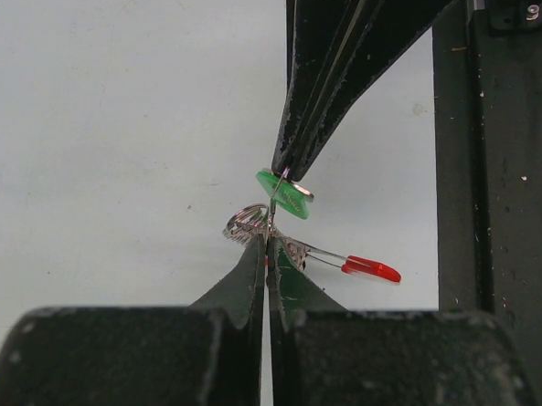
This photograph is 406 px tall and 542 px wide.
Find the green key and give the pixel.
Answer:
[286,195]

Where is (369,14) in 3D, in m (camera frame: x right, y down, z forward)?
(0.024, -0.046, 0.087)

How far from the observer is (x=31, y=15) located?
0.518 meters

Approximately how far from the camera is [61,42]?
1.612ft

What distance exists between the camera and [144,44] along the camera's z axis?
0.457 m

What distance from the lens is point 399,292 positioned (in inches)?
12.55

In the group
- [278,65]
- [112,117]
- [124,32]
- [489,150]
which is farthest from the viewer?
[124,32]

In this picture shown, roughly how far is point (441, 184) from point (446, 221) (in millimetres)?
36

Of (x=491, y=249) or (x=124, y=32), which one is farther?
(x=124, y=32)

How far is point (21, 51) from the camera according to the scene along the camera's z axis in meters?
0.504

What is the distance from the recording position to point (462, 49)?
1.229 feet

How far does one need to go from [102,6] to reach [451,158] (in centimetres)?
49.3

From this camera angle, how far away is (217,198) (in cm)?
38.1

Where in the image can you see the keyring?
[247, 224]

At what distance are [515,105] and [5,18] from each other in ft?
2.236

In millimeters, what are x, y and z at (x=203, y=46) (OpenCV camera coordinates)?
(-83, -193, 435)

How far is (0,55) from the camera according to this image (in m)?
0.512

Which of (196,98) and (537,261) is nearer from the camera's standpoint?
(537,261)

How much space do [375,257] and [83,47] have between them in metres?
0.463
